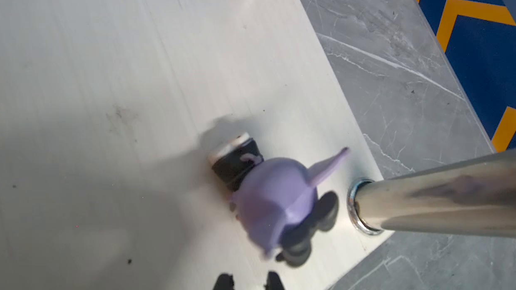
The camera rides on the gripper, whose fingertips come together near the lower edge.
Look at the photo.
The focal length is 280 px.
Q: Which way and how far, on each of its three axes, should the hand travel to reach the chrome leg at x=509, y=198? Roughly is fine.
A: 9 centimetres to the right, 2 centimetres up, 1 centimetre forward
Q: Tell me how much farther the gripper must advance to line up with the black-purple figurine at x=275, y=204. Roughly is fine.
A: 2 centimetres
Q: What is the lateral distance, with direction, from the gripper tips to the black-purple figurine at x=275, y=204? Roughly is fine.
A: 1 centimetre to the right
